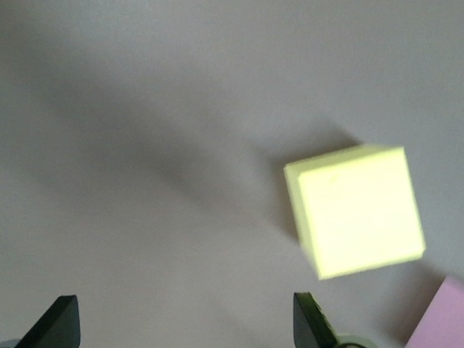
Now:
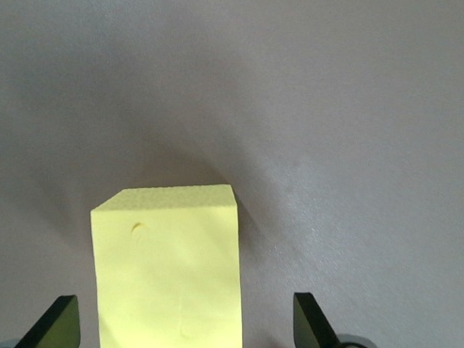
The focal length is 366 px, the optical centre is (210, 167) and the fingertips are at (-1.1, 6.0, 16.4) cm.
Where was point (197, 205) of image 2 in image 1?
[372, 155]
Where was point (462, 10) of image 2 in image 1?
out of view
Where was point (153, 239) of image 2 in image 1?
[348, 185]
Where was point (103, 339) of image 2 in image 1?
[321, 263]
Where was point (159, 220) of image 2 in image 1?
[349, 171]
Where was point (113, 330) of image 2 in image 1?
[329, 254]
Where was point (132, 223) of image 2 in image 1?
[330, 176]
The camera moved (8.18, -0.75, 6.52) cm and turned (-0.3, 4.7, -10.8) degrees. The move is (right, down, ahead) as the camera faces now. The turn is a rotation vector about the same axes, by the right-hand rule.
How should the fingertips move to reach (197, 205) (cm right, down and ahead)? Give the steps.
In image 1: (372, 155)
Lens distortion: small
Corrected for the turn = (372, 155) rotated by (0.3, -4.7, 10.8) degrees = (337, 180)
Disparity in x = 337 - 197 = 140 px
Pixels from centre = 337 - 210 = 127 px
Depth = (focal length × move right - pixels from centre × move ahead) / disparity = (366 × 8.18 - 127 × 6.52) / 140 = (2993.88 - 828.04) / 140 = 2165.84 / 140 = 15.5 cm
Right of the camera = (x - centre x) × depth / focal length = (197 - 210) × 15.5 / 366 = -0.6 cm
Down from the camera = (y - centre y) × depth / focal length = (205 - 167) × 15.5 / 366 = 1.6 cm
Offset = (right, down, depth) - fingertips = (-0.6, 1.6, 15.5) - (-1.1, 6.0, 16.4) = (0.5, -4.4, -0.9) cm
If I closed now, would that point be between the fingertips? no
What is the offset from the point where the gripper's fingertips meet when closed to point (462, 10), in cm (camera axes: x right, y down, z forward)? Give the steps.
In image 1: out of view, so can't triangulate
Depth ≈ 19.3 cm
Right of the camera ≈ 13.5 cm
Down from the camera ≈ -8.4 cm
Offset = (right, down, depth) - fingertips = (13.5, -8.4, 19.3) - (-1.1, 6.0, 16.4) = (14.6, -14.4, 2.9) cm
If I closed now, would that point be between the fingertips? no
